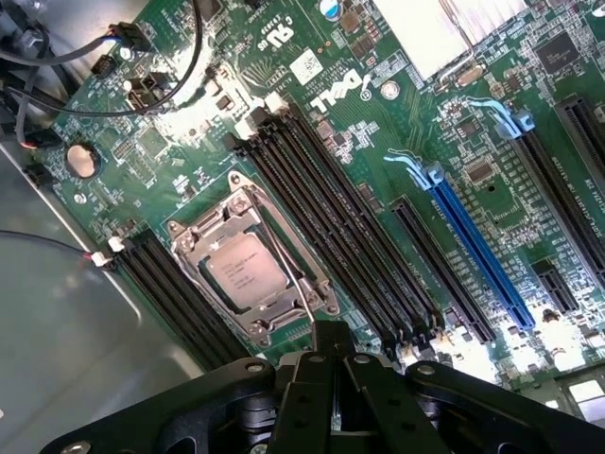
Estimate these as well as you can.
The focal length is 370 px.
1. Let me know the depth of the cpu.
22.1cm
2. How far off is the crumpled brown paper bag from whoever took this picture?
crumpled brown paper bag not visible
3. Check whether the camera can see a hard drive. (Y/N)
N
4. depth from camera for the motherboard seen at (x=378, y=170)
18.8cm
